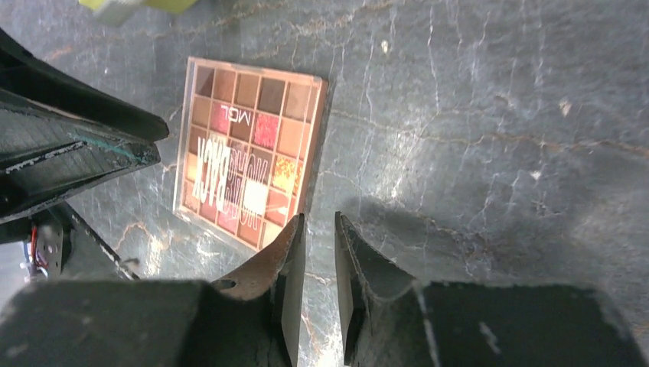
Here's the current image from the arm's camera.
The distance between the lens and the point at column 248, row 262 is 92 mm.
The estimated depth of the point at column 290, row 107 from the camera is 171 mm.
From where the picture was taken, the point at column 494, row 171 is about 125 mm away.
The distance from the camera to the point at column 240, row 80 is 191 mm.
Between the point at column 248, row 262 and the point at column 240, row 80, the distance is 131 mm.
The z-distance from the camera to the point at column 566, row 75 is 110 mm.
The estimated depth of the point at column 444, row 156 from the camera is 135 mm.
